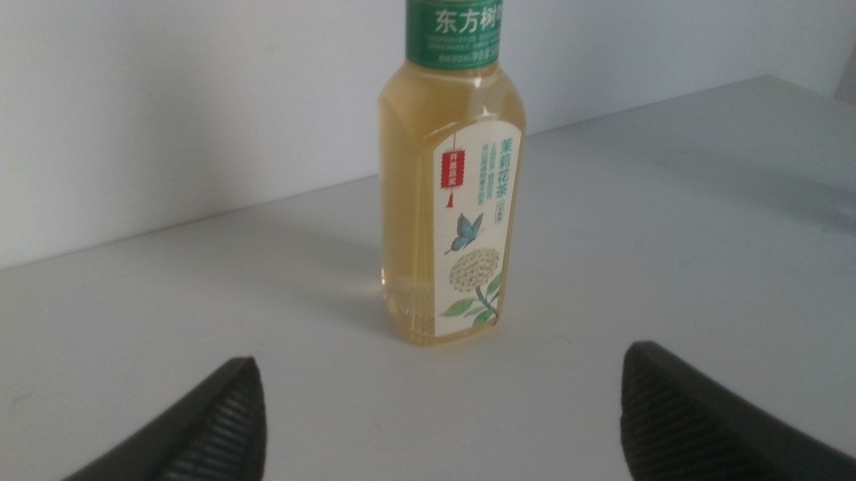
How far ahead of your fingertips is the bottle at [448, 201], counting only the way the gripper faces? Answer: 6.5 in
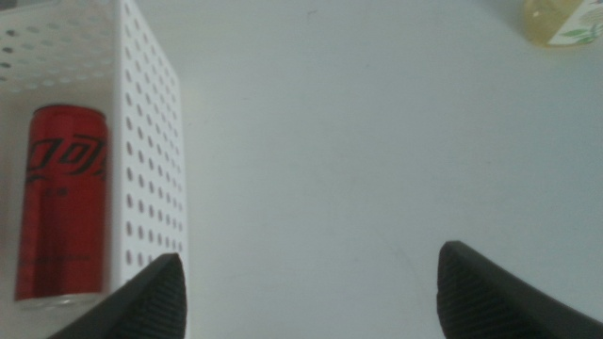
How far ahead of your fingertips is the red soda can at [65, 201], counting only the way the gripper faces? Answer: 6.7 in
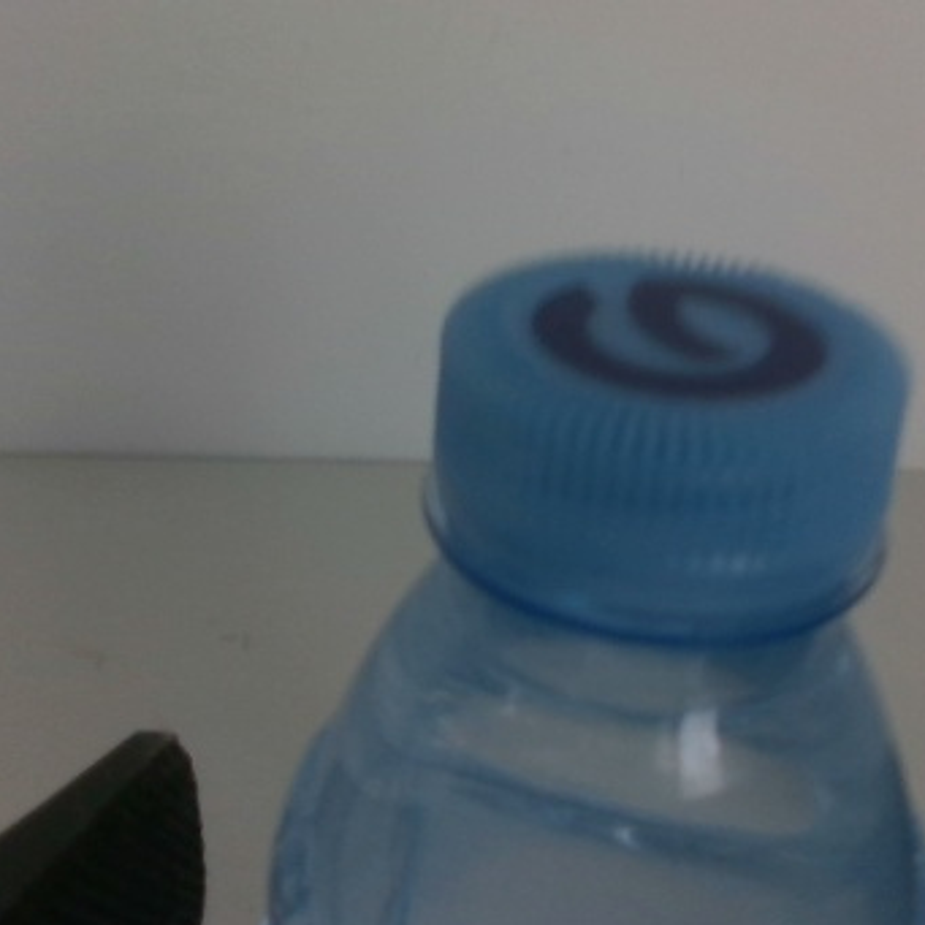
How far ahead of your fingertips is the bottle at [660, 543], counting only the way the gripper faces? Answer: 8.0 in
